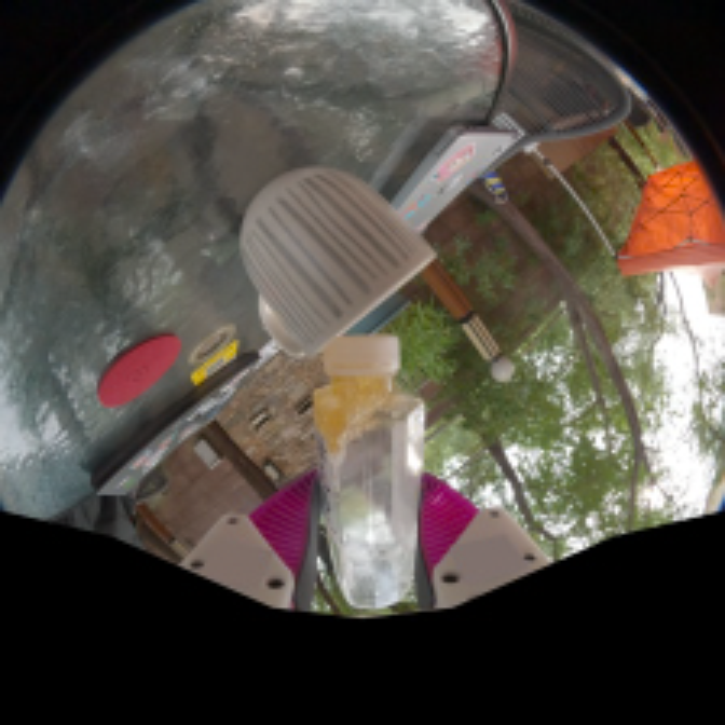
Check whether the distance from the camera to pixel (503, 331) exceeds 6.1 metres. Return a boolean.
False

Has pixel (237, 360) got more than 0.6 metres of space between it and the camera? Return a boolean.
False

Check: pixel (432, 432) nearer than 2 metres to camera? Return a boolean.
False

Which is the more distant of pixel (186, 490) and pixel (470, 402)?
Pixel (186, 490)

